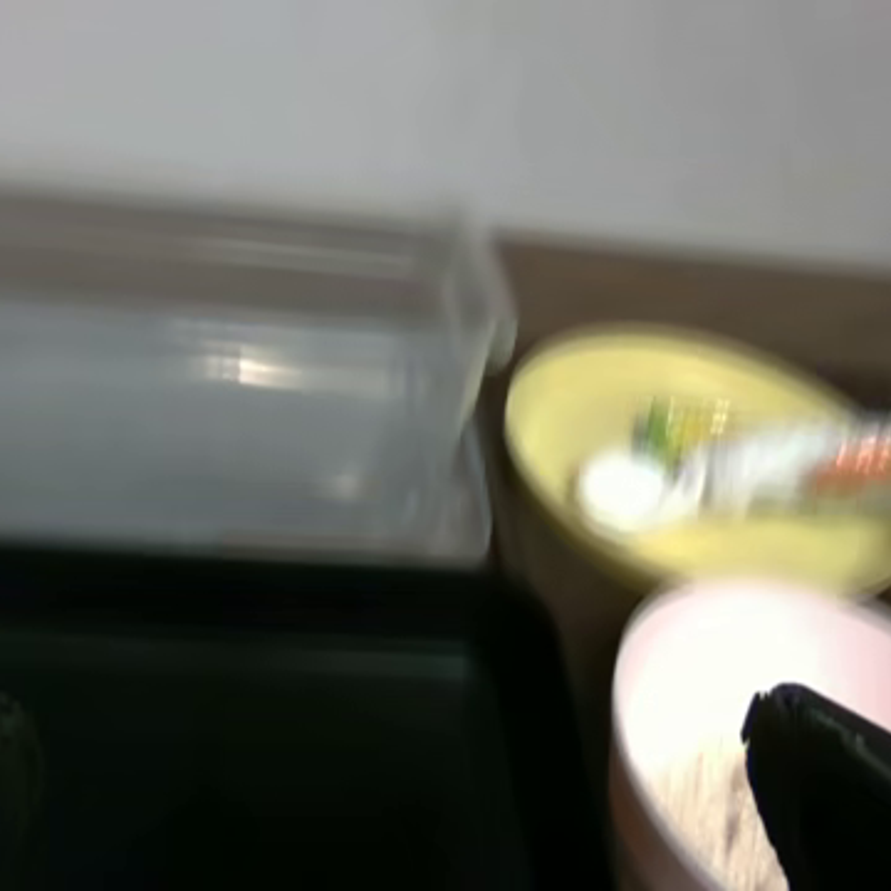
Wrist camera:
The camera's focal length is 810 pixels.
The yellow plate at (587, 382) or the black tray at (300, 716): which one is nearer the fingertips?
The black tray
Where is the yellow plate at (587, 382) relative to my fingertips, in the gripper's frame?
Right 0.102 m, down 0.080 m and forward 0.315 m
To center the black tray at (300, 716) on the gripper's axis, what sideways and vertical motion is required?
Left 0.027 m and down 0.118 m
